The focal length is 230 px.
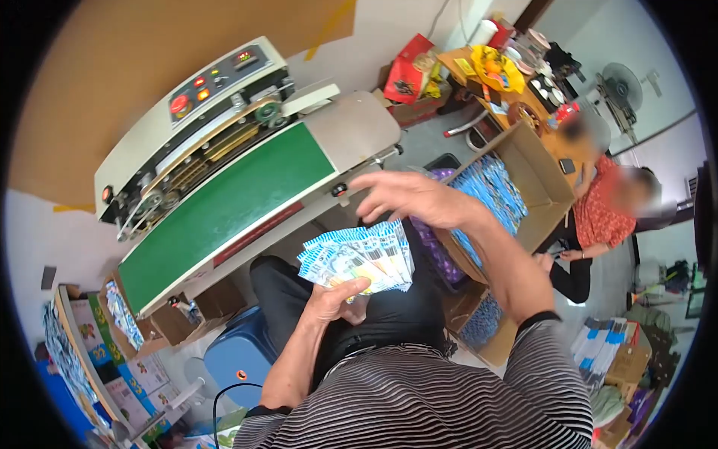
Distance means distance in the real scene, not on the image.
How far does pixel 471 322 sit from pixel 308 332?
2.551 feet

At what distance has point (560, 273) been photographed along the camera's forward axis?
3.166 ft

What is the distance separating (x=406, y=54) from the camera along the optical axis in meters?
0.80

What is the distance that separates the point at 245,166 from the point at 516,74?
3.367ft

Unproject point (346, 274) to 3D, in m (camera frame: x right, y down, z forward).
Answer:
(-0.017, 0.070, 0.317)

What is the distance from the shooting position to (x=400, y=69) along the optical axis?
83.9 cm

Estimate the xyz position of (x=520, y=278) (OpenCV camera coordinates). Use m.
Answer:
(0.221, 0.075, 0.255)

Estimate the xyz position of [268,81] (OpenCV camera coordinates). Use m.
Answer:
(-0.173, -0.270, 0.354)

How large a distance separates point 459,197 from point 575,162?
1.01 metres

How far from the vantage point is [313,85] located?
1.297 feet

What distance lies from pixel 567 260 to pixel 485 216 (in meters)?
1.31

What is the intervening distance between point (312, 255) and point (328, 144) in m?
0.22

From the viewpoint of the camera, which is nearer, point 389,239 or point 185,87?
point 389,239

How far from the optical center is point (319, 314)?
0.33 m

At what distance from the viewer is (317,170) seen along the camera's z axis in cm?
44.1

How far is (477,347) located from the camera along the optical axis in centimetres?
78.2

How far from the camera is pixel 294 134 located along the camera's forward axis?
448 millimetres

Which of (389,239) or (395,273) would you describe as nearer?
(389,239)

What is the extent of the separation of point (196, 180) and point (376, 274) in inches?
16.49

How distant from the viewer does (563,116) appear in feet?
1.80
